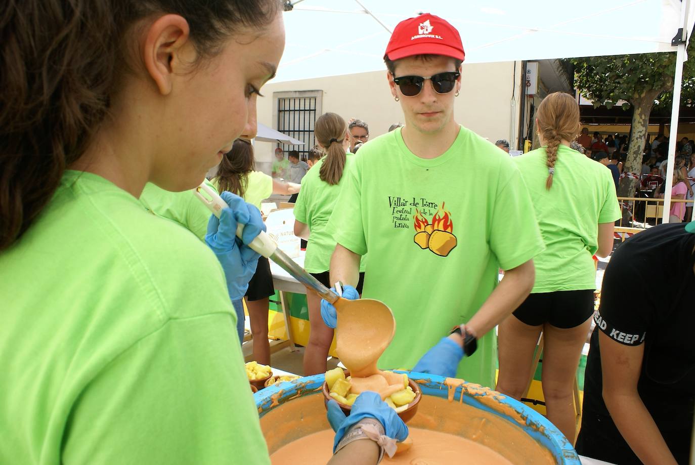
The blue latex glove located at (234,246) has a width of 102mm.
The object referred to as the terracotta bowl located at (401,414) is roughly 148mm long.
Tip to tip, the small clay bowl of potatoes located at (394,399) measures about 155mm.
Tip to tip, the black sunglasses measures about 118mm.
